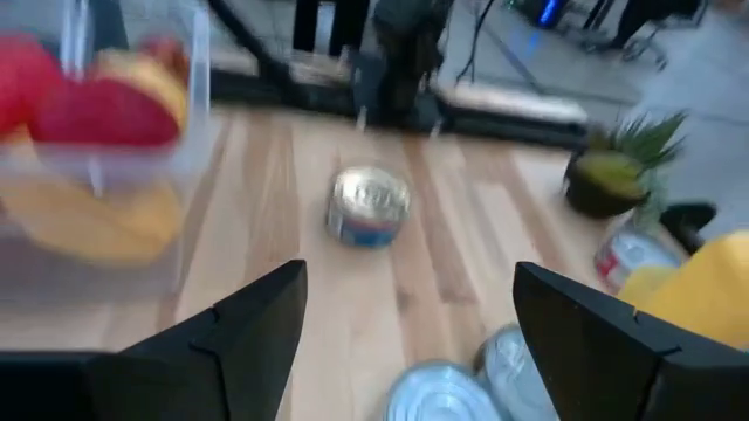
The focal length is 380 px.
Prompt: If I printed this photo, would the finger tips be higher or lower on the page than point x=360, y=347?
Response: Higher

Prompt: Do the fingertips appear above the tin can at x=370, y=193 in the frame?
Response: No

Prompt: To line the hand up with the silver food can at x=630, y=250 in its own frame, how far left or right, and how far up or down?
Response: Right 27.0 cm, down 13.0 cm

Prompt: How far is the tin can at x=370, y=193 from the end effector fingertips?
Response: 27.0 cm

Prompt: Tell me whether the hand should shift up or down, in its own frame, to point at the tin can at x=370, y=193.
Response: Down

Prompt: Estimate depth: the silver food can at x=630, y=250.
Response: 41.5 cm

